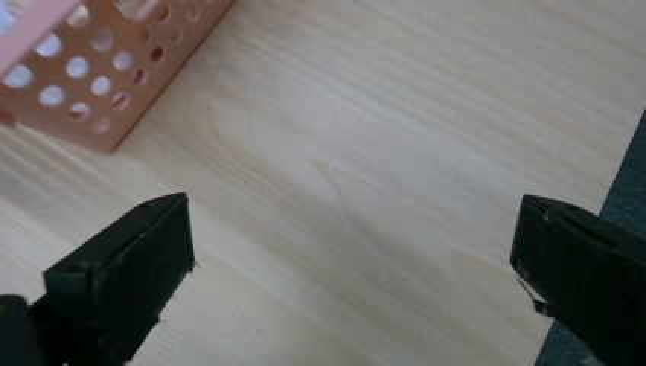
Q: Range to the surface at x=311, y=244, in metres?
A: approximately 0.172 metres
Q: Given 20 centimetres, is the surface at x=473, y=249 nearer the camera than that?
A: yes
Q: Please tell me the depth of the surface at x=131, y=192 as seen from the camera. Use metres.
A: approximately 0.177 metres
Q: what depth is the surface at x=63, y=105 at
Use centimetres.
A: approximately 13.6 centimetres
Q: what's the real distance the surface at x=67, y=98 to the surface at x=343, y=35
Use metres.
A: approximately 0.143 metres
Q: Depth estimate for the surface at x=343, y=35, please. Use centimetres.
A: approximately 19.8 centimetres
